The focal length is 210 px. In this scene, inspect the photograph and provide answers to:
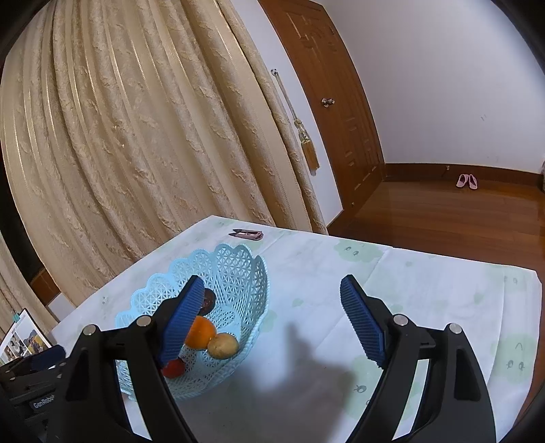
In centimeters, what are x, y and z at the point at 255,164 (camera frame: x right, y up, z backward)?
(-6.5, 25.8, -88.5)

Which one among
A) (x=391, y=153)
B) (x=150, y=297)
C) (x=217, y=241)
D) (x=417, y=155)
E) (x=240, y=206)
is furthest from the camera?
(x=391, y=153)

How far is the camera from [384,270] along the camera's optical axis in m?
0.191

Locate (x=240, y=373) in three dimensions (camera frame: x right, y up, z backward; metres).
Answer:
(-0.027, -0.134, -0.151)

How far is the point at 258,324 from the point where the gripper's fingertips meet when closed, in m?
0.033

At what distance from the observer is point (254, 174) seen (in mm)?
905

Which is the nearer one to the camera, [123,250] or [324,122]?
[123,250]

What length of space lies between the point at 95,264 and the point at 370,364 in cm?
73.4

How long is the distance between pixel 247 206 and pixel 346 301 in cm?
81.2

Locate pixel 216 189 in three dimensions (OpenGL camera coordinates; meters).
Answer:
(-0.207, 0.129, -0.781)

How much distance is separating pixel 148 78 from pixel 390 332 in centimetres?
95.3

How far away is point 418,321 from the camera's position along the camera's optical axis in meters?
0.126

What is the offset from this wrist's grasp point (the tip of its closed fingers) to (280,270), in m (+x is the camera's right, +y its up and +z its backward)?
(0.012, -0.024, -0.137)

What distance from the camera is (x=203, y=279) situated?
0.269 m

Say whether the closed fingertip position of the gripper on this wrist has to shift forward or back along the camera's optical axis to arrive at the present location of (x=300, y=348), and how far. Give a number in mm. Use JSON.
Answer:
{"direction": "forward", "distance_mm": 28}

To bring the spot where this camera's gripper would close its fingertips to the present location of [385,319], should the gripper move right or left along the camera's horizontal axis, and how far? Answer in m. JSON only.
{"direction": "right", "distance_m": 0.047}

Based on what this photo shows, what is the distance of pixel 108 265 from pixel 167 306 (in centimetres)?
68.3

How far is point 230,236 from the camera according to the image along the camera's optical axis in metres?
0.419

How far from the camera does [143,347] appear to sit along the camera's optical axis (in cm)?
5.3

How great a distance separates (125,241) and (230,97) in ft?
2.280

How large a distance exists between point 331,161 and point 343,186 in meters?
0.237

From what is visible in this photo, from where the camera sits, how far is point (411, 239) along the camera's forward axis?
119.0cm

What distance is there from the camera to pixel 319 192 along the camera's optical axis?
1332mm

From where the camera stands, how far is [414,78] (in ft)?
4.054

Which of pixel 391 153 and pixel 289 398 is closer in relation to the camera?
pixel 289 398

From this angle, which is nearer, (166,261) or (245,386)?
(245,386)

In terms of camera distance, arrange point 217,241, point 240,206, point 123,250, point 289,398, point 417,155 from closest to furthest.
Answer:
point 289,398
point 217,241
point 123,250
point 240,206
point 417,155
